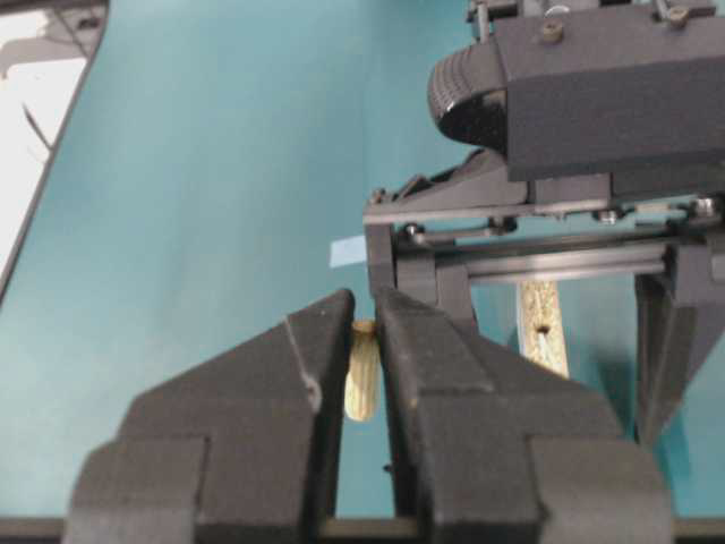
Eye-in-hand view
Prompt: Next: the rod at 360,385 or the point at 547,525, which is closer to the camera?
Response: The point at 547,525.

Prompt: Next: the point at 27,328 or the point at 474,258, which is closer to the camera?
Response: The point at 474,258.

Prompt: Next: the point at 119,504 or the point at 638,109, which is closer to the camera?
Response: The point at 119,504.

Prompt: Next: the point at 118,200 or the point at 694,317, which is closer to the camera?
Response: The point at 694,317.

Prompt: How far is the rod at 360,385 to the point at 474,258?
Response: Approximately 11.1 cm.

